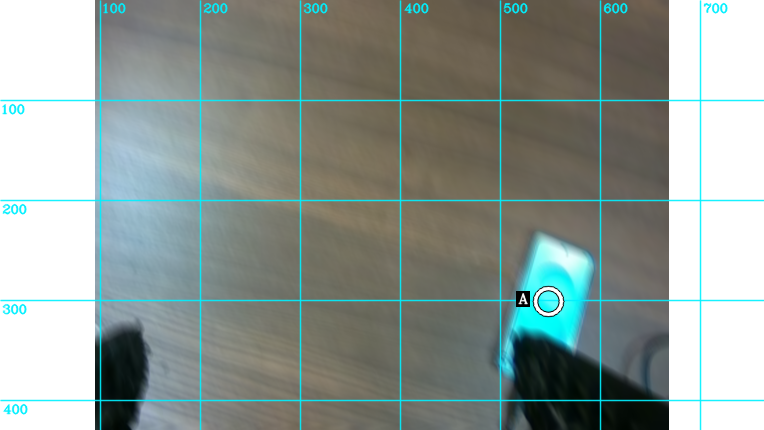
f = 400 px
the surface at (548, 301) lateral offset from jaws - 21.6 cm to the right
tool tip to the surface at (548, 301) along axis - 25.2 cm
